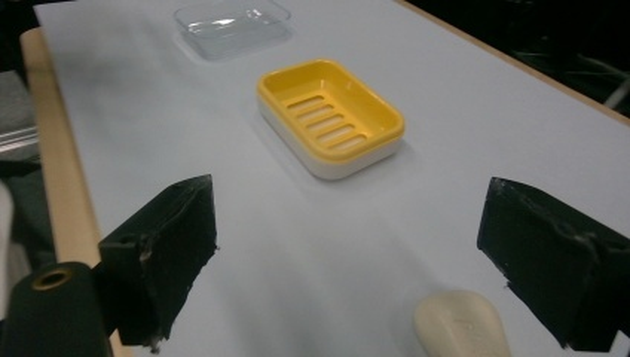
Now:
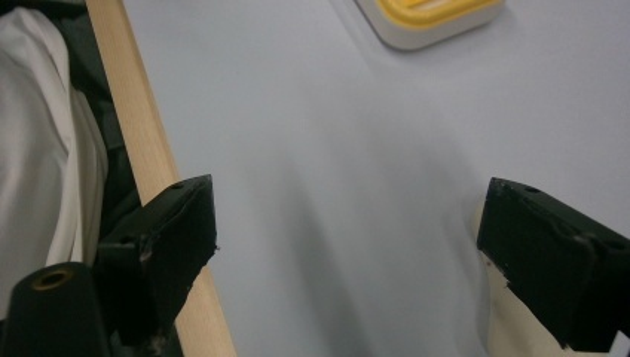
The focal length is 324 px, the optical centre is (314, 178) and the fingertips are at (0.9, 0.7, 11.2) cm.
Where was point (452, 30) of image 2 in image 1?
[367, 162]
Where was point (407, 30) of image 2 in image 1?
[331, 164]
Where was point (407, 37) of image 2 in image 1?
[332, 170]
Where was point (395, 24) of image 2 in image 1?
[321, 161]
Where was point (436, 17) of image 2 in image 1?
[352, 153]
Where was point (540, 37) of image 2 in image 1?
[435, 162]
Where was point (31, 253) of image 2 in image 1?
out of view
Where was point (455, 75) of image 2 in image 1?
[377, 195]
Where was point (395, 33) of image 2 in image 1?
[322, 168]
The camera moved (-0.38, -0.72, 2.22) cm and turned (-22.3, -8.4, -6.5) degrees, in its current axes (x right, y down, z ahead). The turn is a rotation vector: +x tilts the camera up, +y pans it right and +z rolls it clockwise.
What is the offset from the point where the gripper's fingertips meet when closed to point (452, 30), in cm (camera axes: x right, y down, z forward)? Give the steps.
Same point in image 1: (367, 162)
Lens distortion: small, but the point shifts too little to triangulate reliably
Depth by eye ≈ 21.4 cm
Right of the camera = (x − centre x) × depth ÷ focal length = (452 − 314) × 21.4 ÷ 324 = 9.1 cm
Down from the camera = (y − centre y) × depth ÷ focal length = (30 − 178) × 21.4 ÷ 324 = -9.8 cm
Offset = (right, down, depth) − fingertips = (9.1, -9.8, 21.4) − (0.9, 0.7, 11.2) = (8.2, -10.5, 10.2) cm
Between the fingers? no
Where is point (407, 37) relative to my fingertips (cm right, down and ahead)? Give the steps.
Same point in image 1: (332, 170)
Lens distortion: small
Corrected for the turn = (332, 170) rotated by (22.3, 8.4, 6.5) degrees = (393, 40)
Disparity in x = 393 − 407 = -14 px
Pixels from centre = 393 − 314 = 79 px
Depth = (focal length × move right − pixels from centre × move ahead) ÷ disparity = (324 × (-0.38) − 79 × 2.22) ÷ (-14) = (-123.12 − 175.38) ÷ (-14) = -298.5 ÷ (-14) = 21.3 cm
Right of the camera = (x − centre x) × depth ÷ focal length = (407 − 314) × 21.3 ÷ 324 = 6.1 cm
Down from the camera = (y − centre y) × depth ÷ focal length = (37 − 178) × 21.3 ÷ 324 = -9.3 cm
Offset = (right, down, depth) − fingertips = (6.1, -9.3, 21.3) − (0.9, 0.7, 11.2) = (5.2, -10.0, 10.1) cm
Between the fingers? no
